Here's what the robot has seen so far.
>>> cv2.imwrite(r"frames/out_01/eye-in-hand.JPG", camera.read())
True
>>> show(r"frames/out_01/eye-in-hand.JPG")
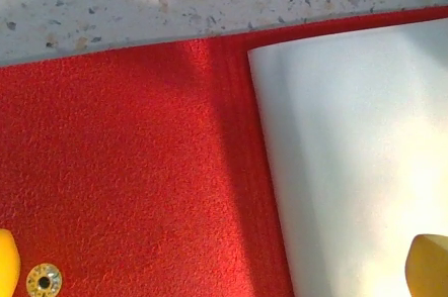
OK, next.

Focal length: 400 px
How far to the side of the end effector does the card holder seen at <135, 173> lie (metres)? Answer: 0.020 meters to the left.
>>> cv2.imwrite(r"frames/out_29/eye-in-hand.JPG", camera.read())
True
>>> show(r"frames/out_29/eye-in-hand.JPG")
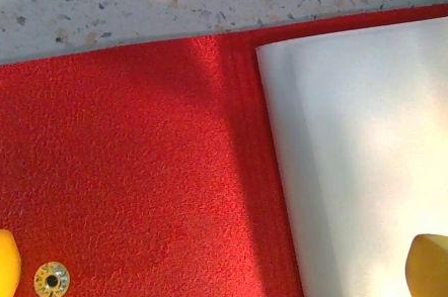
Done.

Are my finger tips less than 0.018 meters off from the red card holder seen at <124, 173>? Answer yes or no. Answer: No.
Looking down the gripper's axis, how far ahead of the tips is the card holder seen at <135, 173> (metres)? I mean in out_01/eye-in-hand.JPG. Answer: 0.016 meters.
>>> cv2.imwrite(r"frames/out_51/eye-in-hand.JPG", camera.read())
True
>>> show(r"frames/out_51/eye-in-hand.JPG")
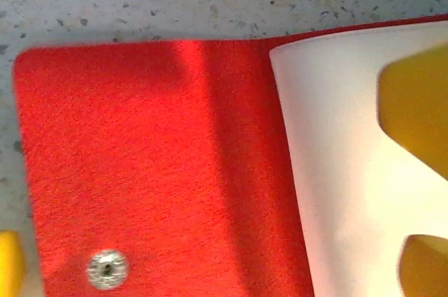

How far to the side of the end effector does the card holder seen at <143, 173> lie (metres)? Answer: 0.018 meters to the left.
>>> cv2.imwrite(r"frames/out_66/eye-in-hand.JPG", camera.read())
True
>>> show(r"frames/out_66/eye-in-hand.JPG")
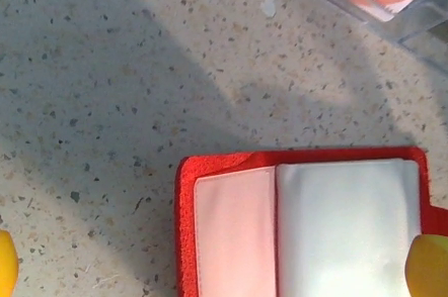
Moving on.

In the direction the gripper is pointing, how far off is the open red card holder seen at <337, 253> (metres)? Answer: 0.061 meters.
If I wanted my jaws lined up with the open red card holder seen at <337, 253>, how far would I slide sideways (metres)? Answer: 0.057 meters to the right.
